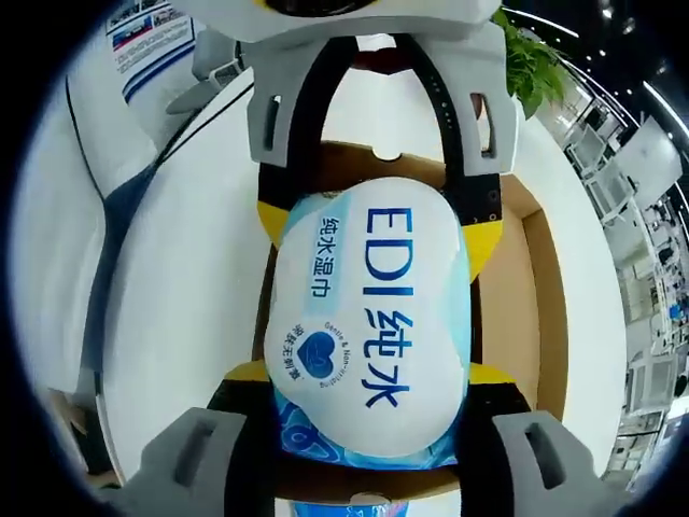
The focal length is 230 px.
Of point column 500, row 190 and point column 204, row 302, the more distant from the viewpoint is point column 204, row 302.
Point column 453, row 117 is at a depth of 6.7 cm.
Between the box at column 528, row 312 and point column 387, row 255, the nearer to the camera turns out to be point column 387, row 255.
The camera is separated from point column 345, row 315 by 7.6 cm.
The estimated depth of point column 466, row 207 from the camera is 8.6 cm.
From where the picture was taken, point column 390, row 283 is about 7.7 cm away.
Going straight from the box at column 528, row 312 to point column 204, row 302 covers 35.3 cm.
